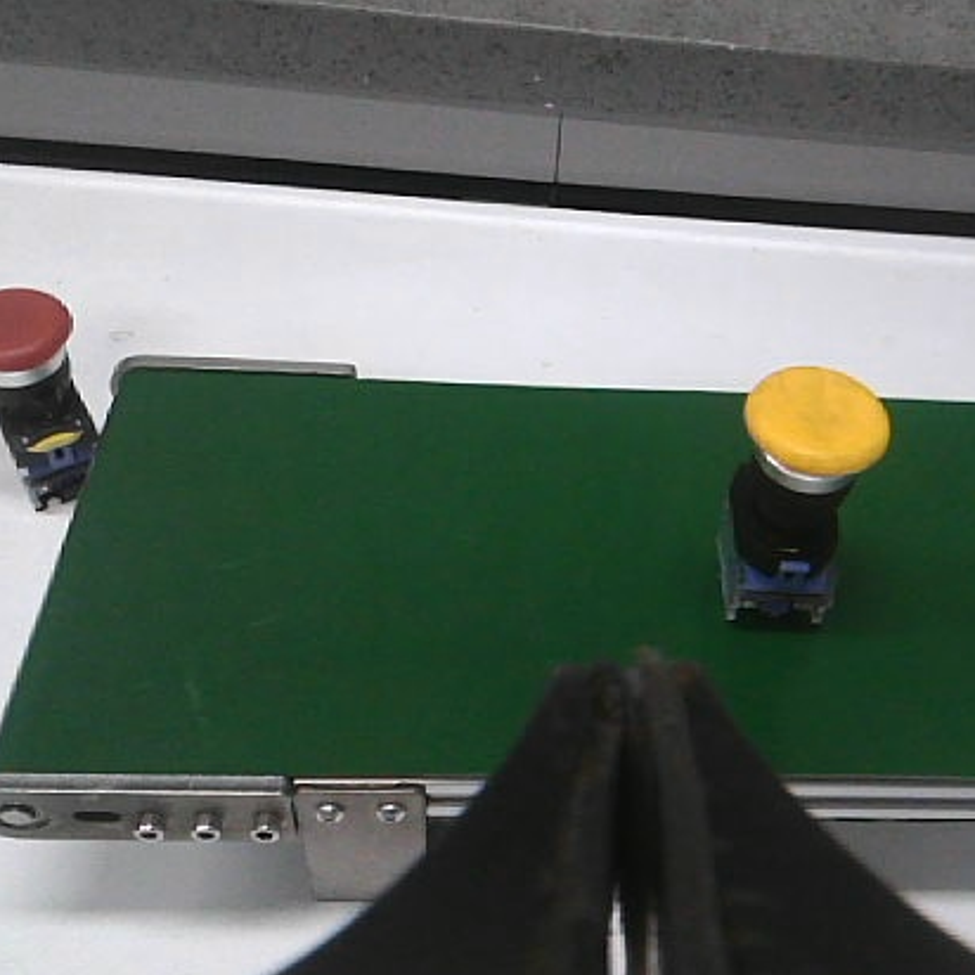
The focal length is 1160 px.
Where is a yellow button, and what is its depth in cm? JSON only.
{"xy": [812, 415], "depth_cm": 29.6}
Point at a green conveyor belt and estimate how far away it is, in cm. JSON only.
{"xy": [323, 576], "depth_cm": 34.3}
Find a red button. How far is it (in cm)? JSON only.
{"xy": [13, 327], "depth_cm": 38.9}
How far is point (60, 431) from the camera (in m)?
0.410
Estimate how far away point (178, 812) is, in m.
0.296
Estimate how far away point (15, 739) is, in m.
0.299
